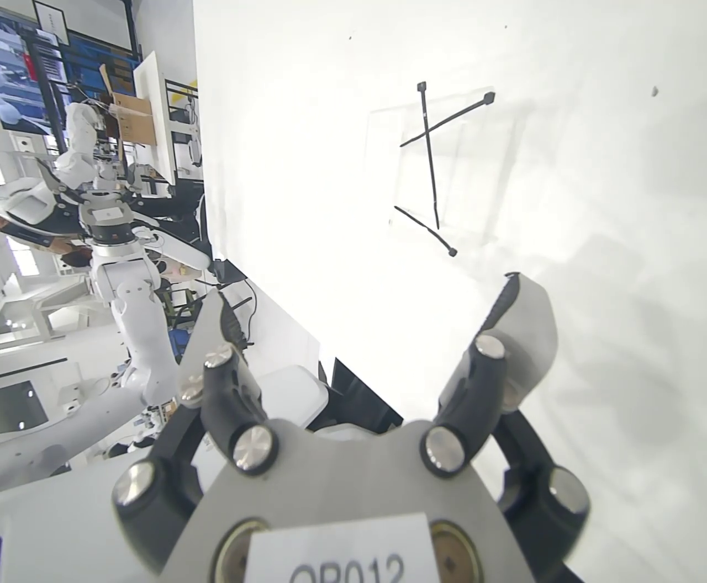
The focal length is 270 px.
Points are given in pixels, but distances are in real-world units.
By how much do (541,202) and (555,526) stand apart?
0.16 meters

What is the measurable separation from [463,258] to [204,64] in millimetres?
698

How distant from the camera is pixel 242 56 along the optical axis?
0.41m

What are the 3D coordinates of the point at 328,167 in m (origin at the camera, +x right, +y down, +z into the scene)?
(-0.035, -0.133, 0.298)

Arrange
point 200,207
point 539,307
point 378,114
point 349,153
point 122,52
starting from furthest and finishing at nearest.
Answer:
point 122,52, point 200,207, point 349,153, point 378,114, point 539,307

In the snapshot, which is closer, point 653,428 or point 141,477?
point 141,477

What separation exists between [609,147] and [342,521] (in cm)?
20.1

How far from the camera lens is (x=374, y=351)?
0.29m

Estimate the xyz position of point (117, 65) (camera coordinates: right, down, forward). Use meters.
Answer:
(-3.108, -2.713, 3.110)

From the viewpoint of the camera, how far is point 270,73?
0.35 m

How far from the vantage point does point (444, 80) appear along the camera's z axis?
18.9 cm

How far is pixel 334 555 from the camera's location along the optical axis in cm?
4.2

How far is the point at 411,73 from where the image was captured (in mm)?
207

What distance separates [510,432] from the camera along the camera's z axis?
0.08 m

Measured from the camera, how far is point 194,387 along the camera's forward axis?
0.264 ft

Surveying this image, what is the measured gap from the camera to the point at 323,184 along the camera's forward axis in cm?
31.0

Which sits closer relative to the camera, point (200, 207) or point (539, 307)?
point (539, 307)

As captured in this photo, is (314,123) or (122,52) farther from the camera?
(122,52)

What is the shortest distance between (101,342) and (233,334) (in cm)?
610.9

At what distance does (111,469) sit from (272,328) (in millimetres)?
1924

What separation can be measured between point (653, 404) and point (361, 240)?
23.9 centimetres

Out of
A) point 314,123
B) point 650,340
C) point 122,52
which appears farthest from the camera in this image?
point 122,52

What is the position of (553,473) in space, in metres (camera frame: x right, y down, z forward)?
(0.052, 0.053, 0.067)
